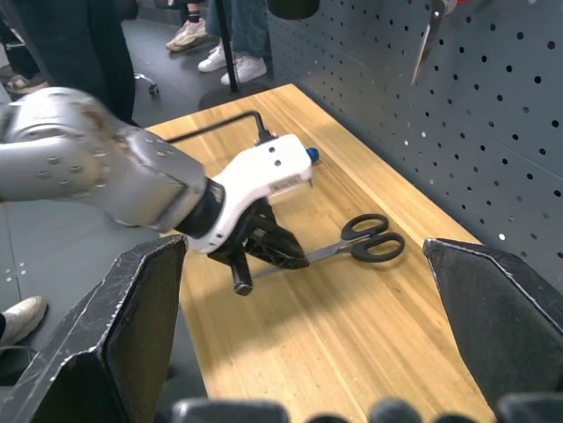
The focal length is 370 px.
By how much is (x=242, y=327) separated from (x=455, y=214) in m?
0.258

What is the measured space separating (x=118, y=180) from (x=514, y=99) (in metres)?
0.308

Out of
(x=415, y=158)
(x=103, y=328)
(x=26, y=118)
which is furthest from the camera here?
(x=415, y=158)

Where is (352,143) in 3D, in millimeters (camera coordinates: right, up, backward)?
(99, 94, -518)

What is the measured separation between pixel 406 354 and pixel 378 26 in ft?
1.109

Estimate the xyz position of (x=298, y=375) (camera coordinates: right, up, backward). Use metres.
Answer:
(0.013, -0.131, -0.297)

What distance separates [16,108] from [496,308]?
26.6 cm

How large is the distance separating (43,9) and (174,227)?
3.475 ft

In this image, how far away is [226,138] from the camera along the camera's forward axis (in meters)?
0.552

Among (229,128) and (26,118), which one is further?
(229,128)

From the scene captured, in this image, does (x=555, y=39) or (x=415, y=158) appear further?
(x=415, y=158)

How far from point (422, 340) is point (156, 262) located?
287 millimetres

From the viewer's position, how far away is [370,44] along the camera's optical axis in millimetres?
435

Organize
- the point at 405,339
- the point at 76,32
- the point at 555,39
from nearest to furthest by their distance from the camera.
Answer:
the point at 555,39
the point at 405,339
the point at 76,32

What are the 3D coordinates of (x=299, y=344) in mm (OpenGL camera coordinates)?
(15, -112, -315)

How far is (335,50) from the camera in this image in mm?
509

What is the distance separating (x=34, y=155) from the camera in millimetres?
213

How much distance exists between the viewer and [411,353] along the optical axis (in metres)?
0.303

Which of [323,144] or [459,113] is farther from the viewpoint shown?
[323,144]

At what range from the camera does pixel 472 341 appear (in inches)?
3.30

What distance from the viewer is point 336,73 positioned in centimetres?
52.8

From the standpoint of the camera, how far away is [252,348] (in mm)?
316

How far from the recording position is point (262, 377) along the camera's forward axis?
298 millimetres
